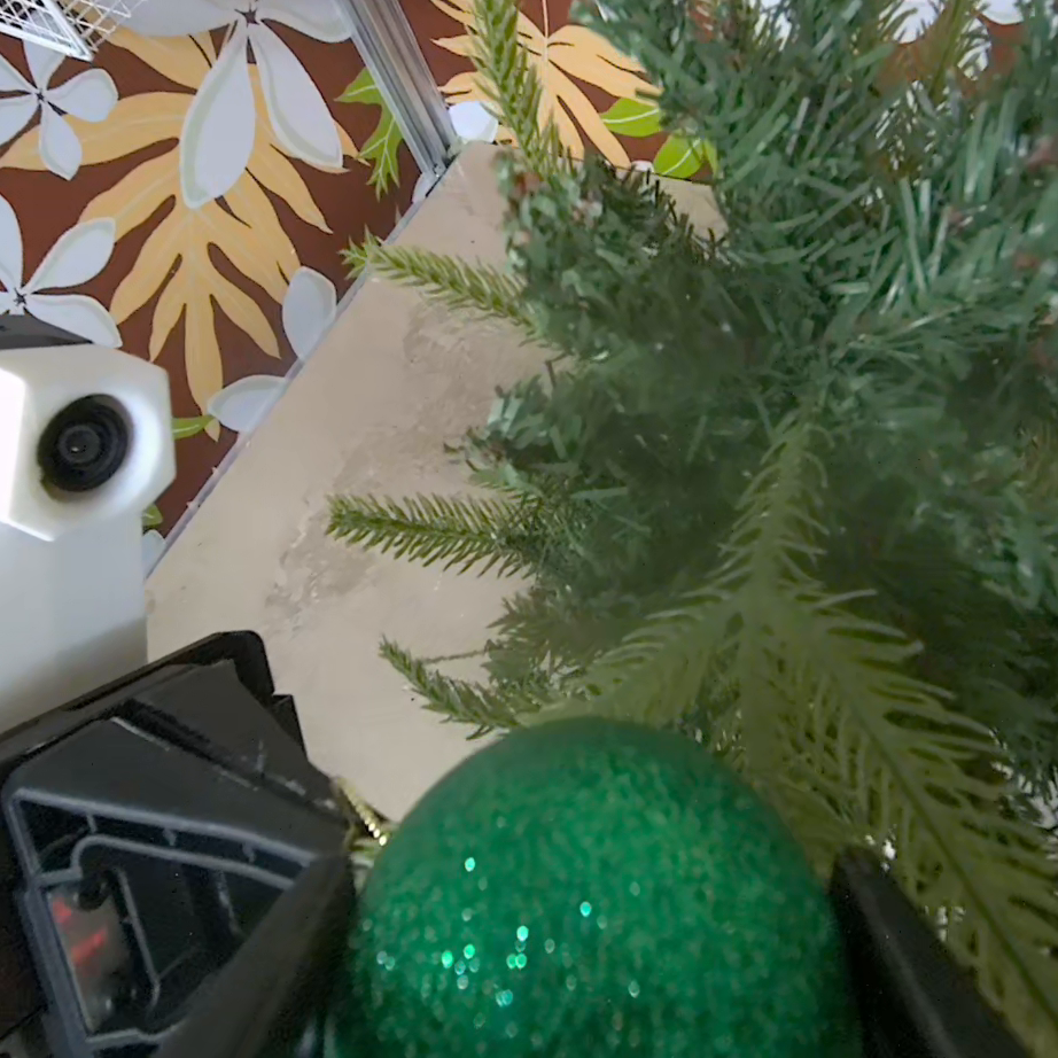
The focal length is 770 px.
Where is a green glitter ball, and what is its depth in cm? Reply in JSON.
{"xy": [597, 994], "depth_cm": 6.8}
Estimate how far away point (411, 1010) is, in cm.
7.0
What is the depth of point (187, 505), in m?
0.69
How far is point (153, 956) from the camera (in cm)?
15.3
